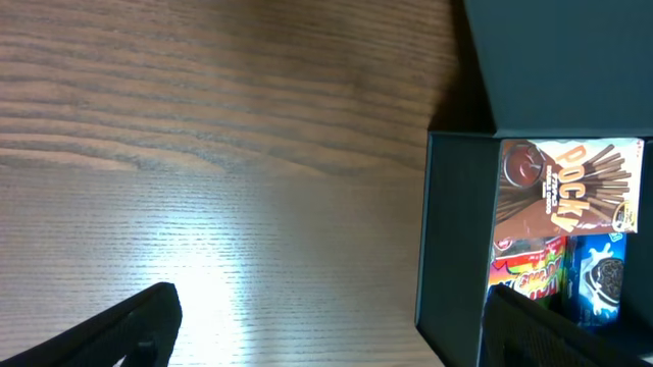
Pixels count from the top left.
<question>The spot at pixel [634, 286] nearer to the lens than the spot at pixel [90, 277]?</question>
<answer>no</answer>
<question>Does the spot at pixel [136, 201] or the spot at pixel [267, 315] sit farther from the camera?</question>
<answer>The spot at pixel [267, 315] is the farther one.</answer>
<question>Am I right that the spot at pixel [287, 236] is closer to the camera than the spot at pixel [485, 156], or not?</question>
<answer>no</answer>
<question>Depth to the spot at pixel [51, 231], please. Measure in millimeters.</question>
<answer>Approximately 223 millimeters.</answer>
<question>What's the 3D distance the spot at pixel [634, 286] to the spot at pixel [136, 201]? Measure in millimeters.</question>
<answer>Roughly 409 millimeters.</answer>
